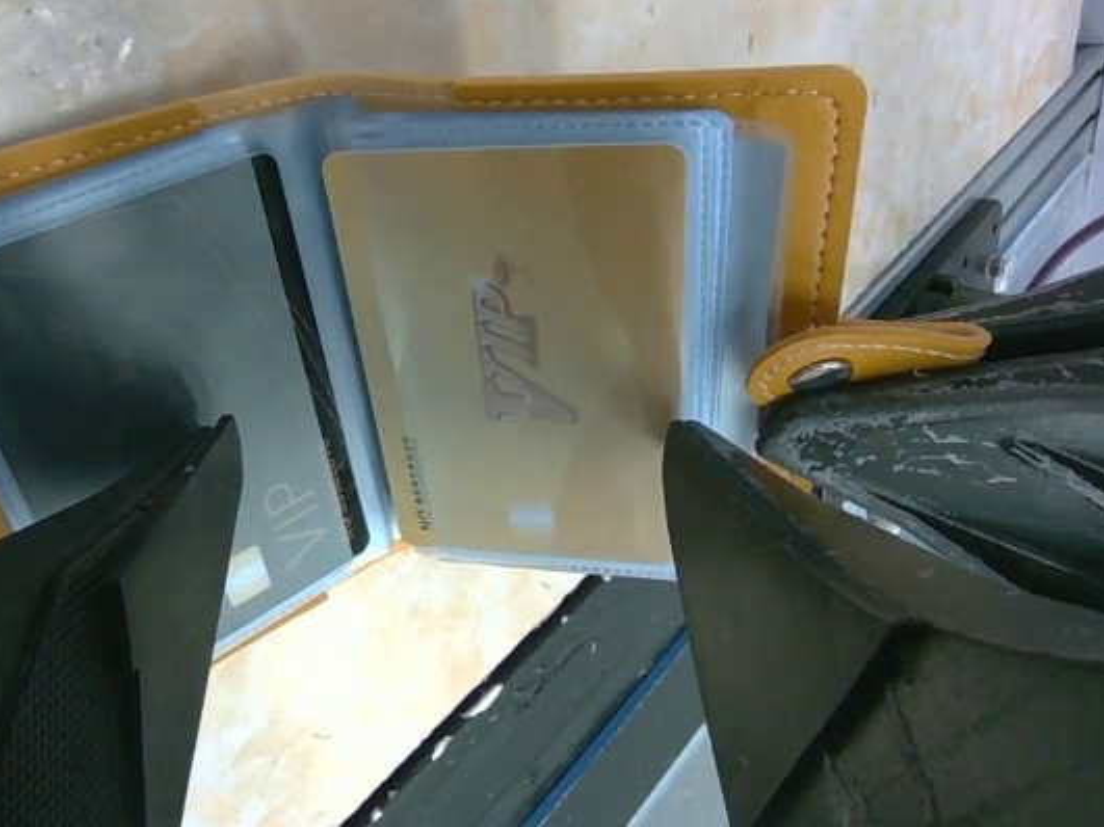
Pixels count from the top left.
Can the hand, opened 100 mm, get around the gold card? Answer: Yes.
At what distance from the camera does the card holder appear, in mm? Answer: Roughly 126 mm.
